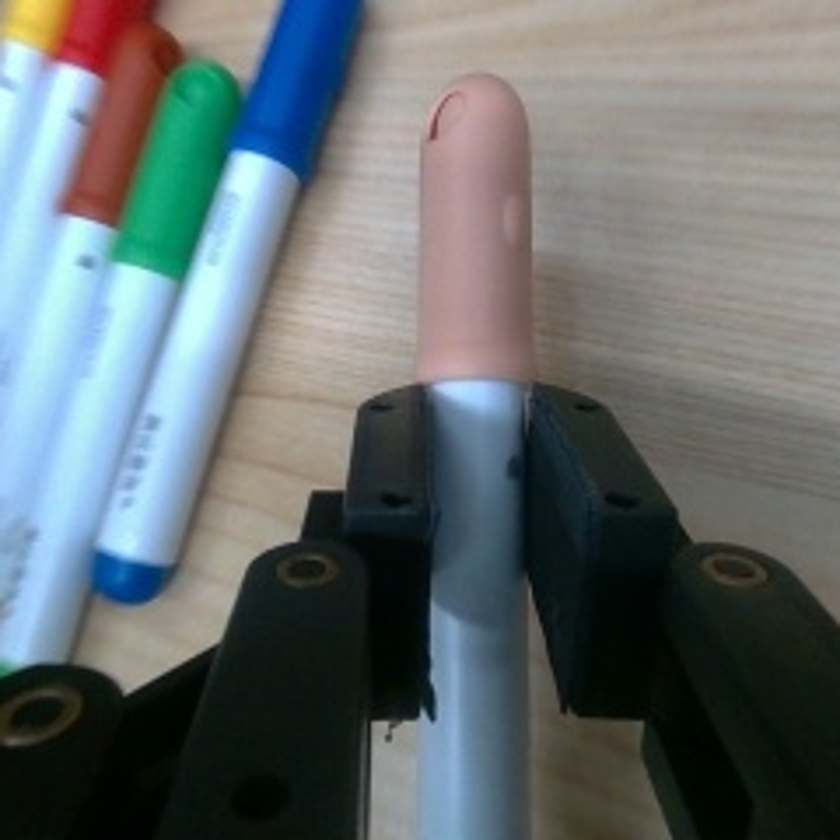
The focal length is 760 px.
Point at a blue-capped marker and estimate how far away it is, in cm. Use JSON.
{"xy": [292, 99], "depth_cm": 14.7}
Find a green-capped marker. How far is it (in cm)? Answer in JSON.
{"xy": [183, 152], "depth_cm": 15.4}
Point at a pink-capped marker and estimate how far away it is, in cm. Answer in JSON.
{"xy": [477, 369], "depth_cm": 9.7}
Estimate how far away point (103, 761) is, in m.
0.05
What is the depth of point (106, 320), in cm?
15.2
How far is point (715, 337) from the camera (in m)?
0.13
